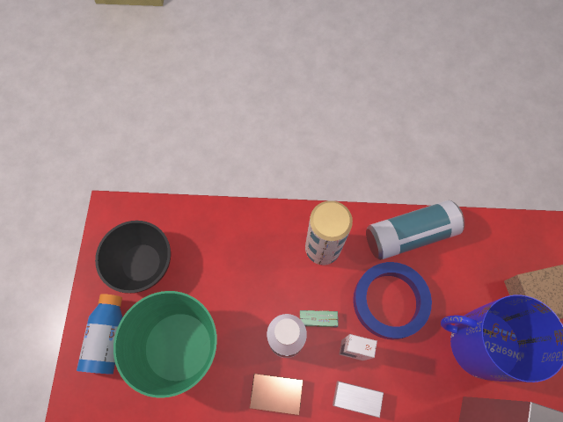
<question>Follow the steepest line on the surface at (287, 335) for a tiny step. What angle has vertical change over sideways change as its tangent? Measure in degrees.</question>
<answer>0 deg</answer>
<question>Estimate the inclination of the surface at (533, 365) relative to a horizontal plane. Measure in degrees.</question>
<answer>89 deg</answer>
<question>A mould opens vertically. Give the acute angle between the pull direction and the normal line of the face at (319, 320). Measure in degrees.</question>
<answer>1 deg</answer>
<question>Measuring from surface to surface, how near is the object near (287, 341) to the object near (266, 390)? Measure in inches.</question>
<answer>1 inch</answer>
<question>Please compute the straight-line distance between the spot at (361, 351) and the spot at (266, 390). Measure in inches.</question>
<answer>6 inches</answer>
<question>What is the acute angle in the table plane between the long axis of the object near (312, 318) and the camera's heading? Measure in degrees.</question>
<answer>88 deg</answer>
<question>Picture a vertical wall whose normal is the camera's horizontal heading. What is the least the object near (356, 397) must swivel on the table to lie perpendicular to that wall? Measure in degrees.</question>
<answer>76 deg</answer>
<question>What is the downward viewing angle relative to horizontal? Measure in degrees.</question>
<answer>70 deg</answer>
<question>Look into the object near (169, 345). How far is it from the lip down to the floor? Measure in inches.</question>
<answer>3 inches</answer>
